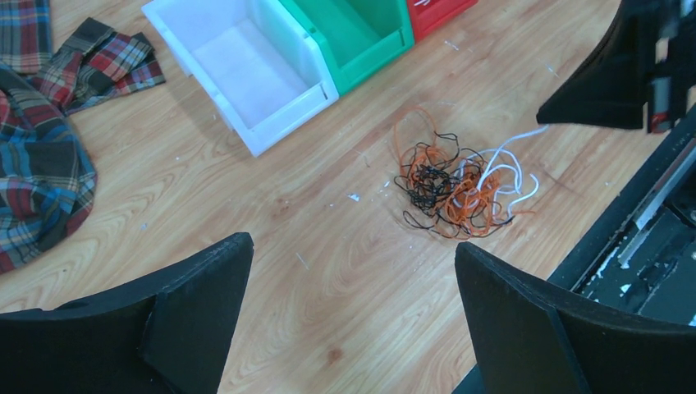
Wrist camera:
1. With columns numbered from the right edge, is the column shift that would bring the white bin at (240, 44) to the centre negative or positive?
Negative
2. If an object at the centre and the plaid cloth at (103, 67) were listed from left to right, would the plaid cloth at (103, 67) be listed after or before the centre object?
Before
3. If a hook dragged the white bin at (240, 44) horizontally until it reached the nearer side edge of the picture, would it move left or right?
Left
